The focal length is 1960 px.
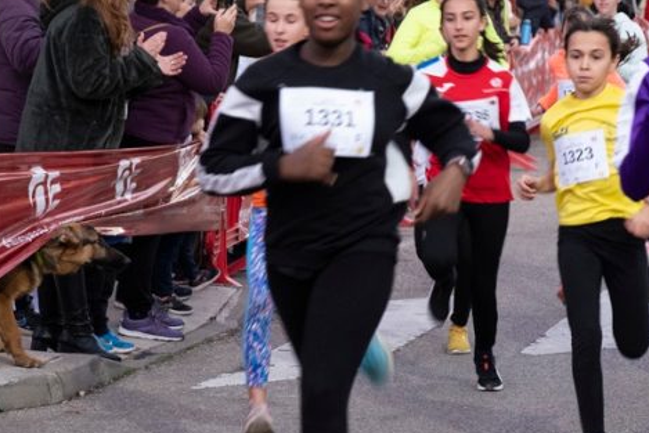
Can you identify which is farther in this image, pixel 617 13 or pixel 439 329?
pixel 617 13

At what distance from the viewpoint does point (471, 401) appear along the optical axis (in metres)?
8.82

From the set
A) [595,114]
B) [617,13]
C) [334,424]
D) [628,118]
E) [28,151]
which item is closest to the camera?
[334,424]

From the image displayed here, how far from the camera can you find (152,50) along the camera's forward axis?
9677mm

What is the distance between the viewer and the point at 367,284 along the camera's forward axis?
5.30 metres

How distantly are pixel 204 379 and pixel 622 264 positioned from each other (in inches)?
102

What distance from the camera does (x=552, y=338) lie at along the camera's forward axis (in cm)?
1061

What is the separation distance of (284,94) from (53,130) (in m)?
4.54

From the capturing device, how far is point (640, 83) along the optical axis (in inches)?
246

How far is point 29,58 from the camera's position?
984 centimetres

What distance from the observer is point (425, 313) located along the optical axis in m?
11.5

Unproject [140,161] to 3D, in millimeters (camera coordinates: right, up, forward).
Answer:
(-976, 293, 10388)

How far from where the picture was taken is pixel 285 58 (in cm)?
546

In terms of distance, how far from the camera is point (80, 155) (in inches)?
384

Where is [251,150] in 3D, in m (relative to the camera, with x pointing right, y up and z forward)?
(-0.20, 0.19, 5.46)

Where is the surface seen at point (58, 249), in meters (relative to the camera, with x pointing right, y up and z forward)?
(-1.28, -0.16, 9.46)

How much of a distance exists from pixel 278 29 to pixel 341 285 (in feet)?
10.0

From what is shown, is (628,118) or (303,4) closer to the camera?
(303,4)

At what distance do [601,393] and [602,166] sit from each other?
981 mm

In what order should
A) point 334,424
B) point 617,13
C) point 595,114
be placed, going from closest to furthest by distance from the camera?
1. point 334,424
2. point 595,114
3. point 617,13

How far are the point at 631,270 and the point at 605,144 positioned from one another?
523 millimetres

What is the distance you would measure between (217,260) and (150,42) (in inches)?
121

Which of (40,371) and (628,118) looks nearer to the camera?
(628,118)
